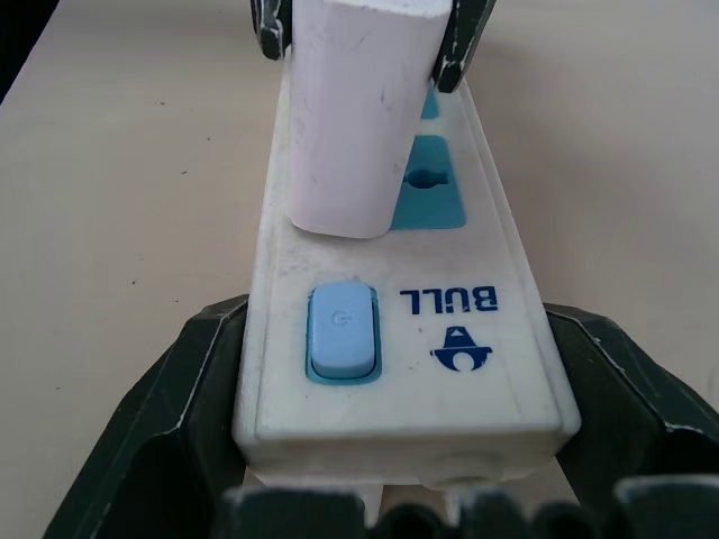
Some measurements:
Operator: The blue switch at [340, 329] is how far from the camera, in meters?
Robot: about 0.077 m
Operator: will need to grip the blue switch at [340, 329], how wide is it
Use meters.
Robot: about 0.012 m
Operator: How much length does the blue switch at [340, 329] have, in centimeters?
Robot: about 1.9 cm
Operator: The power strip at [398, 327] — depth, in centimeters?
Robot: about 8.1 cm
